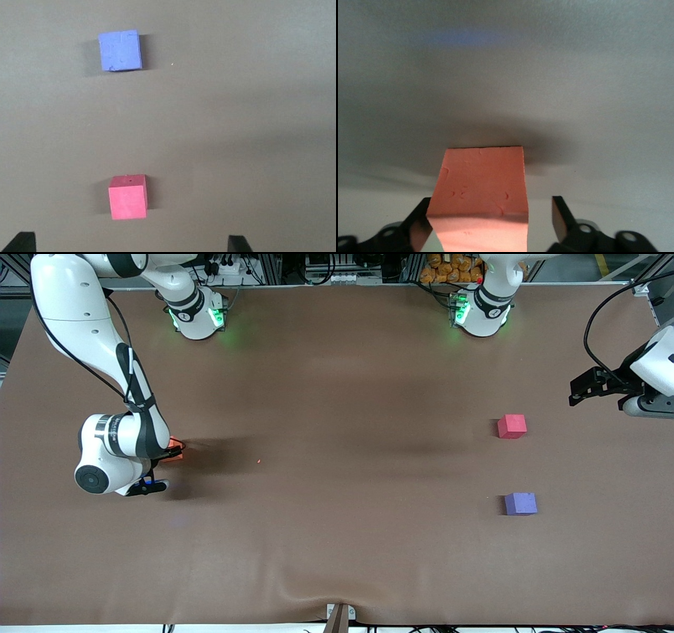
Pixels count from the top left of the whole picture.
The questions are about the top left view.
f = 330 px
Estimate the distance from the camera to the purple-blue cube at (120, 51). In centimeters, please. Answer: 50.9 centimeters.
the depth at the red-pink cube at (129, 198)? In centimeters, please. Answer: 54.7 centimeters.
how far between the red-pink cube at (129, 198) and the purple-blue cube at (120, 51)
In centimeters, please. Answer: 24.3 centimeters.
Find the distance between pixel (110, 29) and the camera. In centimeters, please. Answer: 55.8 centimeters.
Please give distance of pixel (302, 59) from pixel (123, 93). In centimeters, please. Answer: 31.8 centimeters.
